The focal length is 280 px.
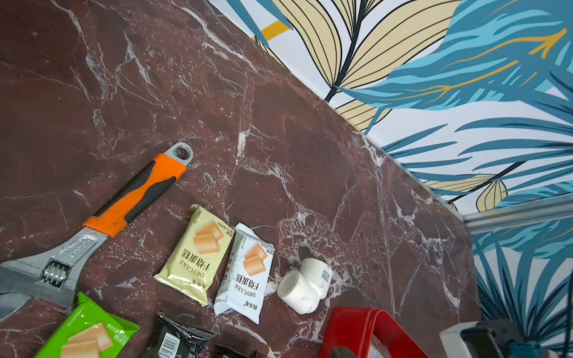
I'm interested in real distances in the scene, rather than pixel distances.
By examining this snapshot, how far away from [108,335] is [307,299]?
0.628ft

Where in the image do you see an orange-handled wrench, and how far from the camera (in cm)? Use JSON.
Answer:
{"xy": [87, 238], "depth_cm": 19.4}

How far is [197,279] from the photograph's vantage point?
241 millimetres

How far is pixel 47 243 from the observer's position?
18.4 cm

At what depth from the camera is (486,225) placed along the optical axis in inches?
30.17

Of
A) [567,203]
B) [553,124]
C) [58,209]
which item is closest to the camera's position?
[58,209]

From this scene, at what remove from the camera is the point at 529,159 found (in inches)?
24.25

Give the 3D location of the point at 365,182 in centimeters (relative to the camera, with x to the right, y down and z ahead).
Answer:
(12.9, 0.8, 50.3)

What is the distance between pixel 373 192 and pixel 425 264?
17.4 centimetres

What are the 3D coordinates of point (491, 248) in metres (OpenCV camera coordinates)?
(0.489, 0.162, 0.757)

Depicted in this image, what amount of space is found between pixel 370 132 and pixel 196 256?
44.1 cm

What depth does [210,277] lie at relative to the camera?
25.0 centimetres

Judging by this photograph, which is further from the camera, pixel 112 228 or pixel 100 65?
pixel 100 65

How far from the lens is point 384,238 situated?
492mm

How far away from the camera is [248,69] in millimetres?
393

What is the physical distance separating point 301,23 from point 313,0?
3.2 centimetres

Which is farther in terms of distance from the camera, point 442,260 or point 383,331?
point 442,260

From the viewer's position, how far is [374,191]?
515 mm
